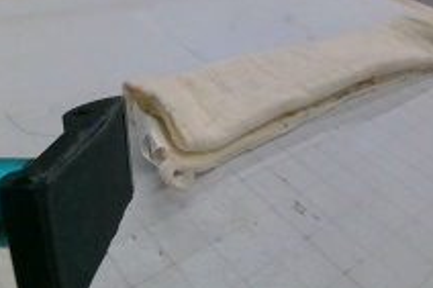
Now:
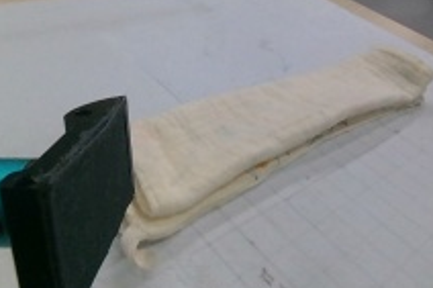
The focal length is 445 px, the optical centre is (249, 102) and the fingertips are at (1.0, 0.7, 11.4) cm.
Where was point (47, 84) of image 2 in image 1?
[84, 52]
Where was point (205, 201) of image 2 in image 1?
[237, 142]
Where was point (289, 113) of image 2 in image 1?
[315, 69]
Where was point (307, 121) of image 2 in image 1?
[333, 74]
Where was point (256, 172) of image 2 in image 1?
[285, 121]
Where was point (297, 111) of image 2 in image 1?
[323, 67]
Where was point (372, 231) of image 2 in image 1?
[403, 173]
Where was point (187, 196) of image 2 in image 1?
[220, 135]
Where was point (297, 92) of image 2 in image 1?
[322, 53]
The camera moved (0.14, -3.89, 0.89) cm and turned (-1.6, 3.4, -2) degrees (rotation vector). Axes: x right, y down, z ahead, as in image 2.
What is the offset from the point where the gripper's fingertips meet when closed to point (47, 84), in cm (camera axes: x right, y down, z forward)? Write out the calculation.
In image 1: (84, 52)
Lens distortion: small
Without the rotation = (84, 52) rotated by (1.6, -3.4, 2) degrees = (55, 32)
Shift in y = 32 − 84 = -52 px
Pixels from centre = 32 − 102 = -70 px
Depth = (focal length × move down − pixels from centre × move ahead) ÷ shift = (445 × (-3.89) − (-70) × 0.89) ÷ (-52) = (-1731.05 − (-62.3)) ÷ (-52) = -1668.75 ÷ (-52) = 32.1 cm
Right of the camera = (x − centre x) × depth ÷ focal length = (47 − 249) × 32.1 ÷ 445 = -14.6 cm
Down from the camera = (y − centre y) × depth ÷ focal length = (84 − 102) × 32.1 ÷ 445 = -1.3 cm
Offset = (right, down, depth) − fingertips = (-14.6, -1.3, 32.1) − (1.0, 0.7, 11.4) = (-15.6, -2.0, 20.7) cm
Would the fingertips close on that exact spot? no
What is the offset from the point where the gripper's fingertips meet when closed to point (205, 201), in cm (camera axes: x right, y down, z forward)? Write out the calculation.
In image 1: (237, 142)
Lens distortion: small
Without the rotation = (237, 142) rotated by (1.6, -3.4, 2) degrees = (209, 129)
Shift in y = 129 − 201 = -72 px
Pixels from centre = 129 − 102 = 27 px
Depth = (focal length × move down − pixels from centre × move ahead) ÷ shift = (445 × (-3.89) − 27 × 0.89) ÷ (-72) = (-1731.05 − 24.03) ÷ (-72) = -1755.08 ÷ (-72) = 24.4 cm
Right of the camera = (x − centre x) × depth ÷ focal length = (205 − 249) × 24.4 ÷ 445 = -2.4 cm
Down from the camera = (y − centre y) × depth ÷ focal length = (201 − 102) × 24.4 ÷ 445 = 5.4 cm
Offset = (right, down, depth) − fingertips = (-2.4, 5.4, 24.4) − (1.0, 0.7, 11.4) = (-3.4, 4.7, 13.0) cm
Would the fingertips close on that exact spot? no
